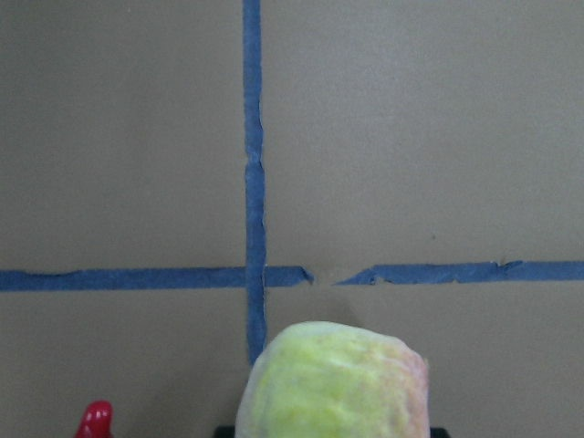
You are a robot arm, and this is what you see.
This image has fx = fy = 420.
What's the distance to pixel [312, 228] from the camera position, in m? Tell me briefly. About 0.216 m.
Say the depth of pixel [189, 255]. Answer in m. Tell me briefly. Maybe 0.208 m.
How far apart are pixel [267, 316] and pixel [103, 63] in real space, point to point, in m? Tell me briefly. It comes to 0.159 m.
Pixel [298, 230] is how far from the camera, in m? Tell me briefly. 0.215 m, roughly.
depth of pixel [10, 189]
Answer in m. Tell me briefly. The camera is 0.208 m from pixel [10, 189].
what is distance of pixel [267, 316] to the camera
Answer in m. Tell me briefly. I'd estimate 0.205 m.
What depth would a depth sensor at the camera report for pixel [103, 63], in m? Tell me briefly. Estimated at 0.225 m.
